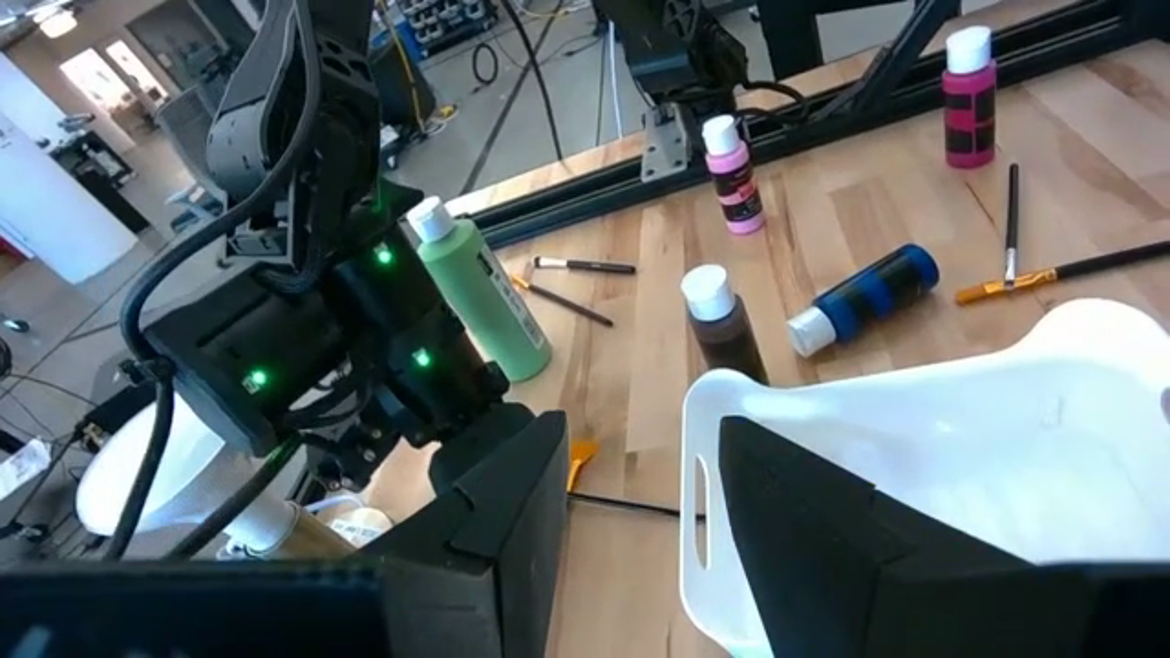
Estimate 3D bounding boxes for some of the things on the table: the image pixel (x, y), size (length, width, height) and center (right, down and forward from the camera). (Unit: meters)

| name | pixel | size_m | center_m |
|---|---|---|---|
| blue paint bottle | [904, 276] | [0.101, 0.023, 0.033] | [0.181, -0.011, 0.380] |

